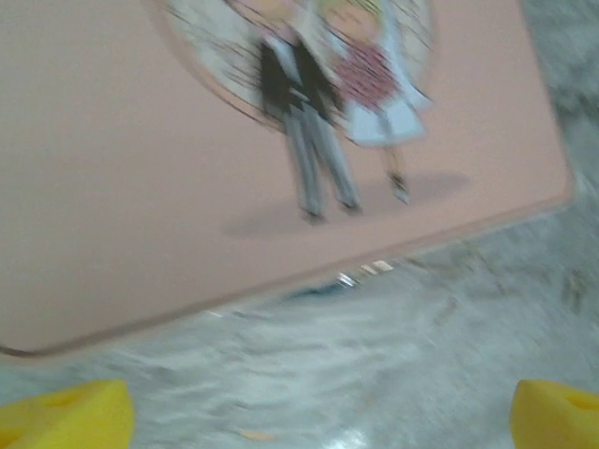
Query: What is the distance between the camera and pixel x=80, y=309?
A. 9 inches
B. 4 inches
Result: B. 4 inches
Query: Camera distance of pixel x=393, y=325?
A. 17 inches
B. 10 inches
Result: B. 10 inches
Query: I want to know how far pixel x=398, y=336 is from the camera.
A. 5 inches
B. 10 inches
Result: B. 10 inches
